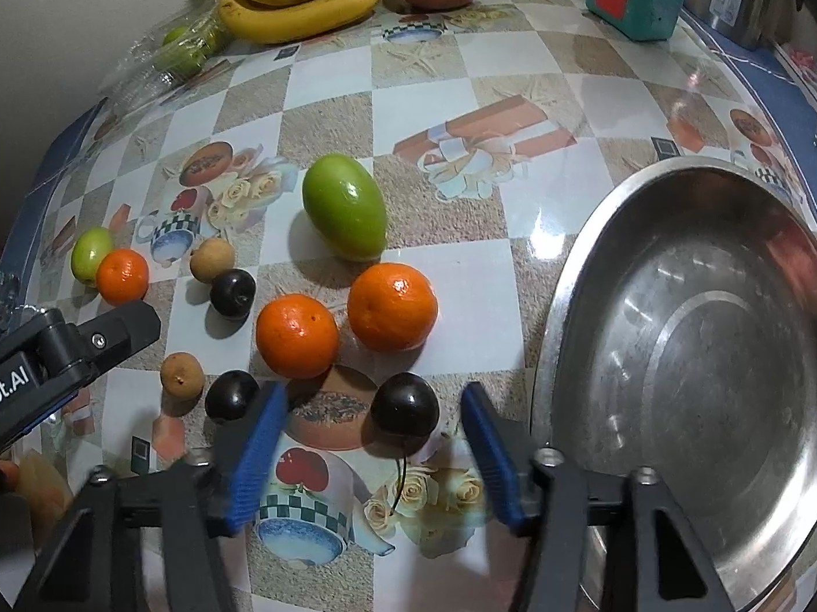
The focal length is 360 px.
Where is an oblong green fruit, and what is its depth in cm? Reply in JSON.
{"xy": [343, 203], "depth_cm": 15.2}
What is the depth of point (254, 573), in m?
0.14
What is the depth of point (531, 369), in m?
0.14
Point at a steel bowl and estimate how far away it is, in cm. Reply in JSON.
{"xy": [671, 305], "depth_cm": 12.6}
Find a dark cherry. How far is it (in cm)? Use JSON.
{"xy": [234, 287], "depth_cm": 17.0}
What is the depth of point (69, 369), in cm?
7.5
